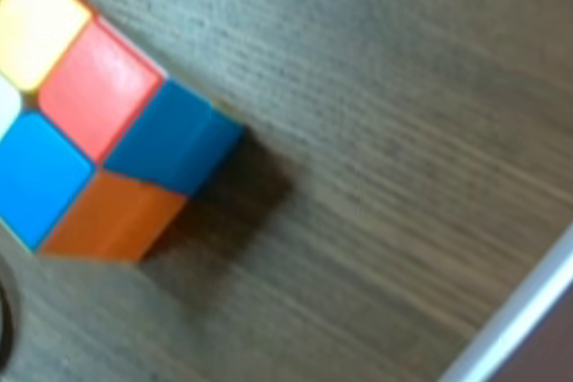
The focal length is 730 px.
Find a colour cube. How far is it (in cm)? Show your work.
Location: (84, 142)
Edge pixels: (0, 216), (136, 46)
Size in pixels = sqrt((136 - 0)**2 + (216 - 46)**2) = 218 px
Physical size ~ 4.9 cm
Depth = focal length * physical size / size in pixels = 730 * 4.9 / 218 = 16.4 cm
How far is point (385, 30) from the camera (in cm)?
18.8
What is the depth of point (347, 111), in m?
0.189
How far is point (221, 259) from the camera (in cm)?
19.6
